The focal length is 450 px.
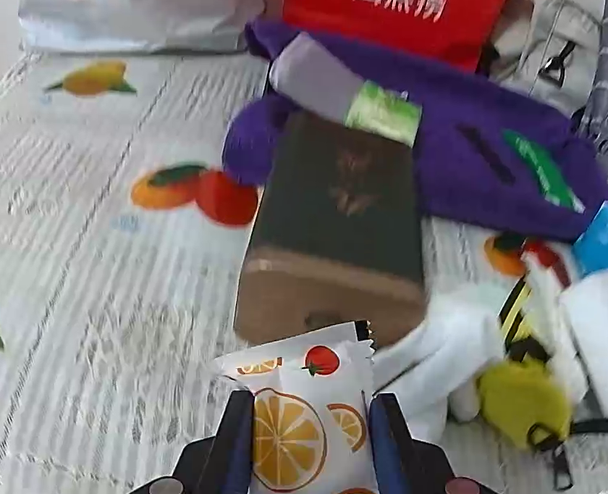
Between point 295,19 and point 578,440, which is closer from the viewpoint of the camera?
point 578,440

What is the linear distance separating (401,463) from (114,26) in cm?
42.3

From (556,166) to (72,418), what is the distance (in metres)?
0.473

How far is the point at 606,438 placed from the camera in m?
0.215

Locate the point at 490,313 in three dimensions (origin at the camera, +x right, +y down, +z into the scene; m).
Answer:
(0.087, 0.030, 0.193)

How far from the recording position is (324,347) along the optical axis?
12.8 centimetres

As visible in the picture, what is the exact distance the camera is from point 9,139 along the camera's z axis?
284 millimetres

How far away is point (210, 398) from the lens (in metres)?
0.194

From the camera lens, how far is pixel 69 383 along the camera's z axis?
18.2 centimetres

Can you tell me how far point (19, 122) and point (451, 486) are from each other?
37.5 cm

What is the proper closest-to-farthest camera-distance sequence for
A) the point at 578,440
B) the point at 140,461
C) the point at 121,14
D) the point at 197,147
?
the point at 140,461 → the point at 578,440 → the point at 197,147 → the point at 121,14

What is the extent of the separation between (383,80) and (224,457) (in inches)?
16.33

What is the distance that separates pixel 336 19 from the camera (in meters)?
0.428

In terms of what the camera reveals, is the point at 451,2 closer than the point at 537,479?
No

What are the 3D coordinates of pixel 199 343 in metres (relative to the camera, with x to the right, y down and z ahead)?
(-0.052, 0.047, 0.213)

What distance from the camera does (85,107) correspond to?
0.322m

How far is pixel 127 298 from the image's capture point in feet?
0.723
